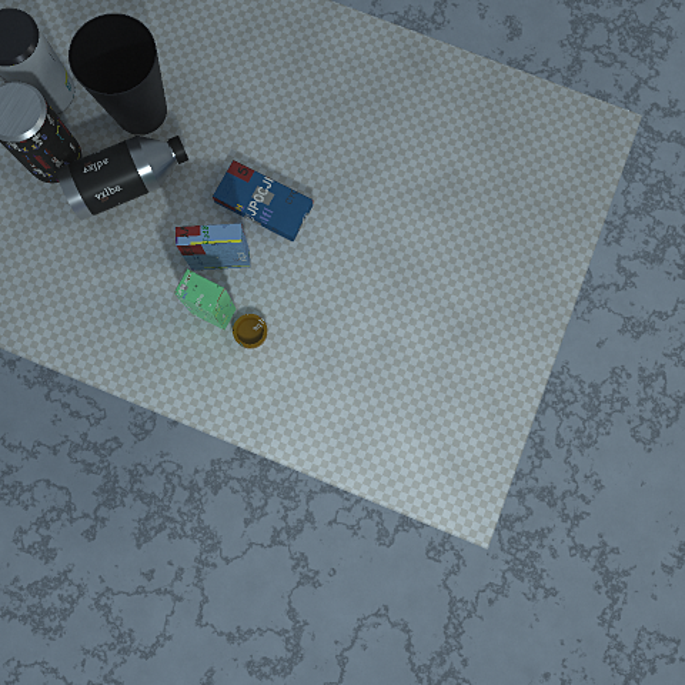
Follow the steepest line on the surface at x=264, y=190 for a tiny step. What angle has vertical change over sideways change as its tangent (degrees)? 0
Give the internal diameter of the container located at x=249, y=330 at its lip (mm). 31
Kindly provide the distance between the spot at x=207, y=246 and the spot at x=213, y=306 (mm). 68
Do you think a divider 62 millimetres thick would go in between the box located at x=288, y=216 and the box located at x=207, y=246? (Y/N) N.
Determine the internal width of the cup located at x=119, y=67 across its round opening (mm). 89
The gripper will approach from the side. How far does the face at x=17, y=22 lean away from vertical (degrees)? 89
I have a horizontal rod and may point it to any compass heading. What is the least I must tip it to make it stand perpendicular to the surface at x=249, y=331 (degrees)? 89
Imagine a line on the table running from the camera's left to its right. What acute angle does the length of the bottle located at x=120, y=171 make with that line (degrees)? 24
